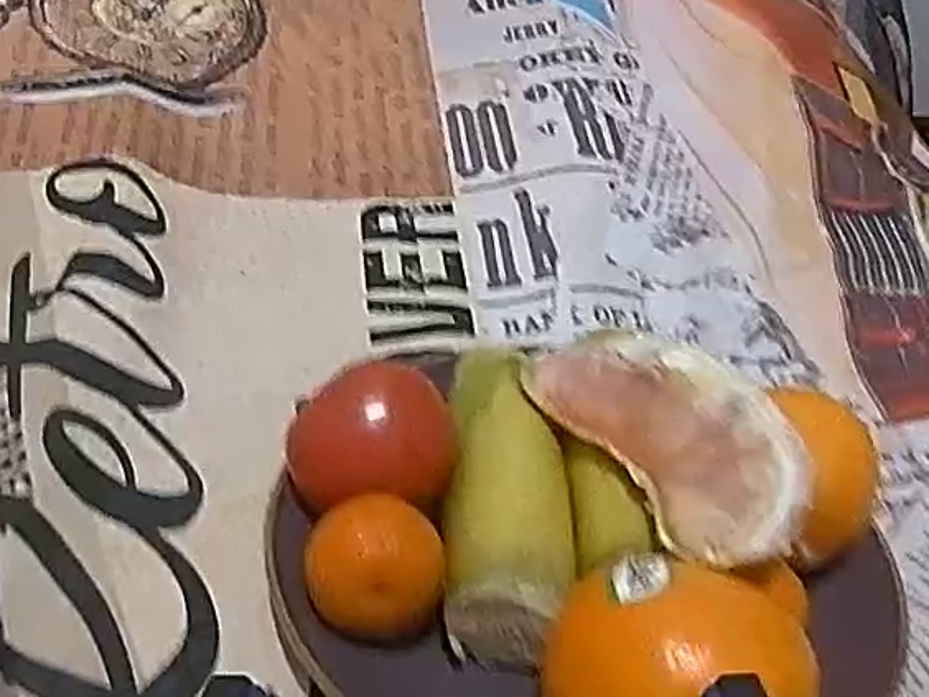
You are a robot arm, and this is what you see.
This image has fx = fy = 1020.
The estimated width of the peeled citrus segment located at 702,439 is 4.2 centimeters.
The real-world width of the smaller orange located at 373,549 is close to 3.6 centimeters.
Measured from the camera, the tomato is 27.5 centimeters away.
From the viewpoint of this photo, the smaller orange located at 373,549 is 25.4 centimeters away.
